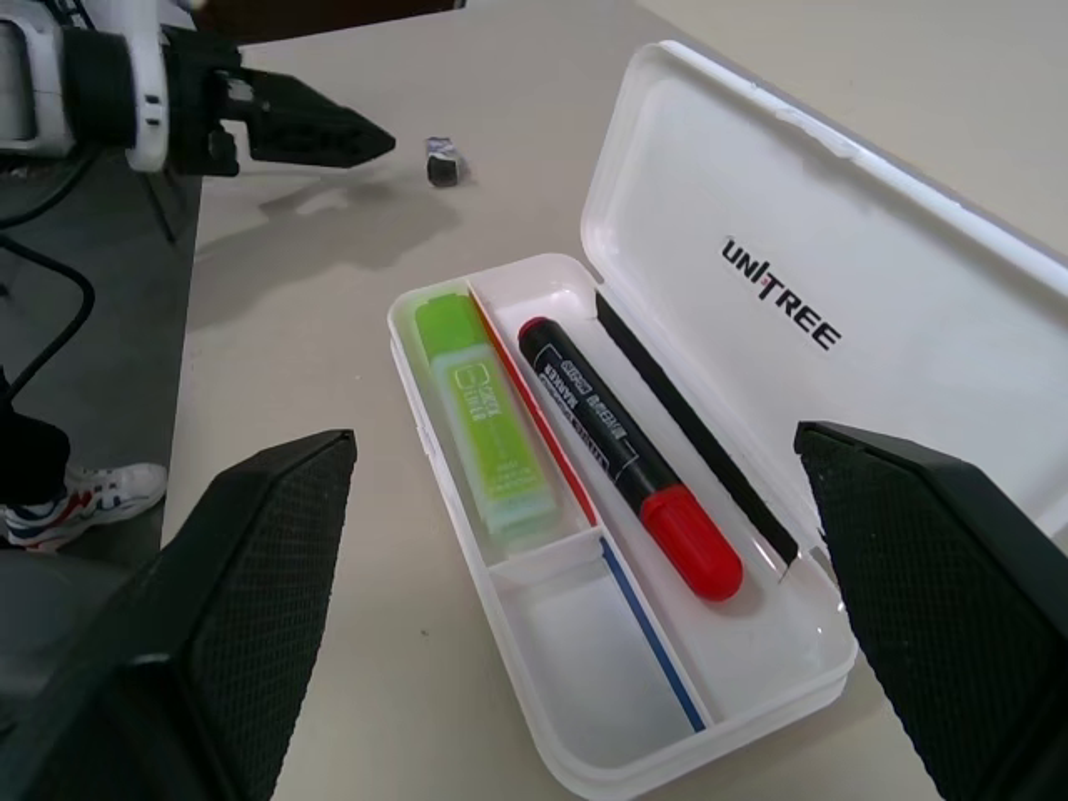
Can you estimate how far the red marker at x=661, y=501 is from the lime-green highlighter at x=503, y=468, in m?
Somewhere around 0.051 metres.
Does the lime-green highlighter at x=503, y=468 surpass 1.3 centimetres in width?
yes
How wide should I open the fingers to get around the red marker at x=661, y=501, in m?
About 0.016 metres.
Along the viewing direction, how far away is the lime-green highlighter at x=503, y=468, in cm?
21.0 centimetres, roughly.
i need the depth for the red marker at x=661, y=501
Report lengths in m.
About 0.193 metres from the camera.
